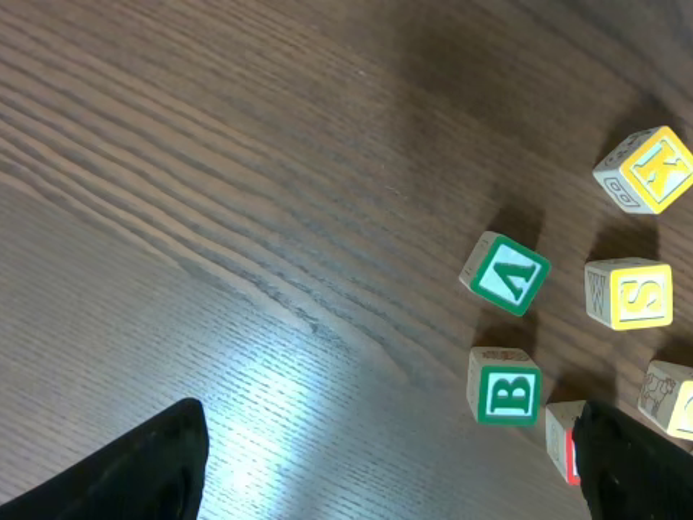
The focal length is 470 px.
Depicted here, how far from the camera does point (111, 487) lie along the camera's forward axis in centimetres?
6.8

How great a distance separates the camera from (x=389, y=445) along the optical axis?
0.264 metres

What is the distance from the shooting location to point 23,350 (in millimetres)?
274

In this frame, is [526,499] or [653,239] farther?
[526,499]

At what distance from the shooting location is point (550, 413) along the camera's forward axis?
0.807 ft

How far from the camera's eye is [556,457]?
0.788ft

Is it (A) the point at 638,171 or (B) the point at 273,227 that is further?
(B) the point at 273,227

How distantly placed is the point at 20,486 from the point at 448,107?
321mm

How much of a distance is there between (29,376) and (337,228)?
7.54 inches

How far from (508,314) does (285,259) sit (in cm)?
12.5

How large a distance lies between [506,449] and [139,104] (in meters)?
0.273

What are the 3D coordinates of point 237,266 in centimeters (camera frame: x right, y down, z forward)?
(-5.8, 0.4, 25.9)

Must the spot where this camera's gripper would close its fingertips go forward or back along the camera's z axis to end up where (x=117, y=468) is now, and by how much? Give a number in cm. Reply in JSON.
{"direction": "back", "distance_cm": 2.6}

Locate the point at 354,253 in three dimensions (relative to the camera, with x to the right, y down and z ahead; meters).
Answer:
(0.005, -0.003, 0.252)

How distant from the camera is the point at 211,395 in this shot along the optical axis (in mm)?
269

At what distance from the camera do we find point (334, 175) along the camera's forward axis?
0.248 meters

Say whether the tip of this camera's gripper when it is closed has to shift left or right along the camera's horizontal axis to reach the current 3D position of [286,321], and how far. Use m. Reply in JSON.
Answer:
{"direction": "left", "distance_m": 0.040}

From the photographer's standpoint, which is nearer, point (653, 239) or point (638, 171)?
point (638, 171)

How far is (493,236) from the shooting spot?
223mm

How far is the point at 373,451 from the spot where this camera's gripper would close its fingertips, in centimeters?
18.6

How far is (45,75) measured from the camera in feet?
0.838

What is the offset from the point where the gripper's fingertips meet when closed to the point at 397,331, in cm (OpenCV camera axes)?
(2.1, 0.5, 16.1)

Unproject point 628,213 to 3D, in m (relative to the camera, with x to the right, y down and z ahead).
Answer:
(0.151, -0.025, 0.237)

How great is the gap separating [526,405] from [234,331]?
15.8cm

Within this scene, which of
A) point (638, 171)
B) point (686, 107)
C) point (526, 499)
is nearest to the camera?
point (638, 171)

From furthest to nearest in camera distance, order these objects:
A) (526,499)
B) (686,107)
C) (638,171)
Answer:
(526,499) → (686,107) → (638,171)

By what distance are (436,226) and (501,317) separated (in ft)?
0.201
